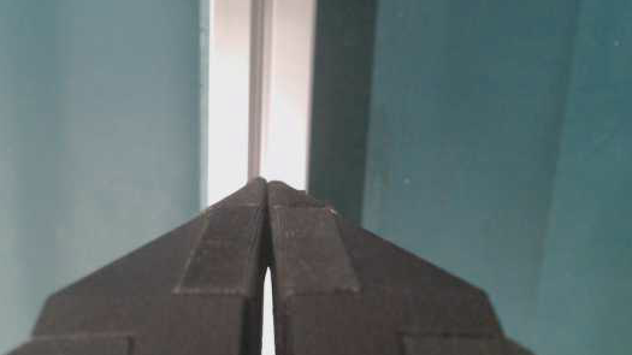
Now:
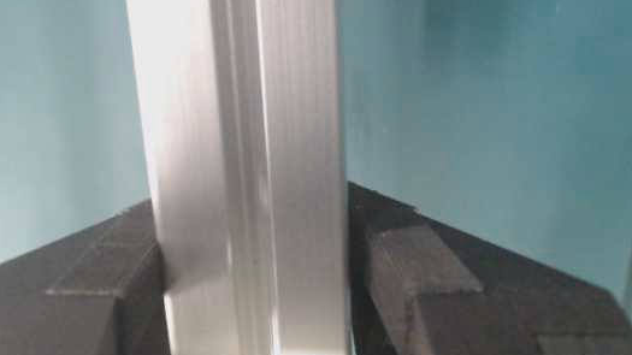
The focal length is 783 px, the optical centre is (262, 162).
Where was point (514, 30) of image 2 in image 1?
[579, 68]
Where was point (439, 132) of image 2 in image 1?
[481, 190]
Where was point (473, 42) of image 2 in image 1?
[528, 80]
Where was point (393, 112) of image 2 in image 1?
[425, 162]
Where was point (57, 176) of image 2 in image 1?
[4, 225]
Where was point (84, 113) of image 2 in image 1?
[44, 148]
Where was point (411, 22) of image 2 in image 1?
[453, 52]
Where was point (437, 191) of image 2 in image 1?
[474, 263]
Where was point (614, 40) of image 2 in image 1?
out of view
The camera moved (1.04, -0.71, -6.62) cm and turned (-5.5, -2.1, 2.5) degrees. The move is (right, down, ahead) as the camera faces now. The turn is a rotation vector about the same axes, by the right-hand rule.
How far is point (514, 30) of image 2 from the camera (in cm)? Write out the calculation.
Same point in image 1: (579, 68)
Lens distortion: small
With the camera's turn undone = (579, 68) rotated by (5.5, 2.1, -2.5) degrees = (613, -26)
Disparity in x = 613 - 514 = 99 px
Pixels from centre = 613 - 262 = 351 px
Depth = (focal length * move right - pixels from centre * move ahead) / disparity = (783 * 1.04 - 351 * (-6.62)) / 99 = (814.32 - (-2323.62)) / 99 = 3137.94 / 99 = 31.7 cm
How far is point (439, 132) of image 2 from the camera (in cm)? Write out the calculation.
Same point in image 1: (481, 190)
Lens distortion: small
With the camera's turn undone = (481, 190) rotated by (5.5, 2.1, -2.5) degrees = (512, 104)
Disparity in x = 512 - 439 = 73 px
Pixels from centre = 512 - 262 = 250 px
Depth = (focal length * move right - pixels from centre * move ahead) / disparity = (783 * 1.04 - 250 * (-6.62)) / 73 = (814.32 - (-1655)) / 73 = 2469.32 / 73 = 33.8 cm
